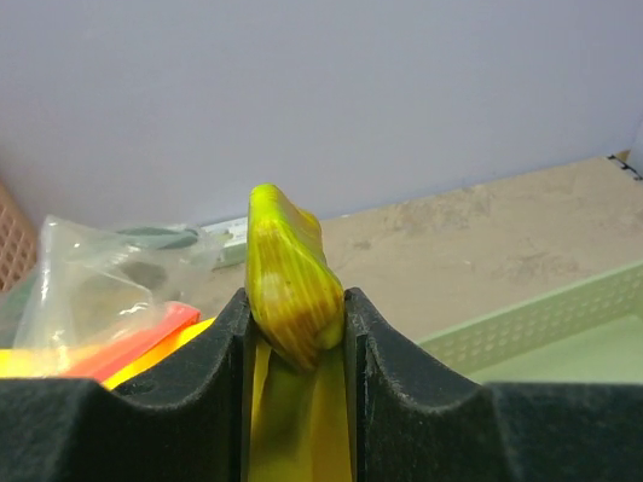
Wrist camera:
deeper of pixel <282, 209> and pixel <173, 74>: pixel <173, 74>
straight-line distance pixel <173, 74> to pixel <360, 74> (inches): 9
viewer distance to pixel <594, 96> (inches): 26
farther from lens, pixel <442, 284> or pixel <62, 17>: pixel <442, 284>
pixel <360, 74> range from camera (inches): 23
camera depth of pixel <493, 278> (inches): 23
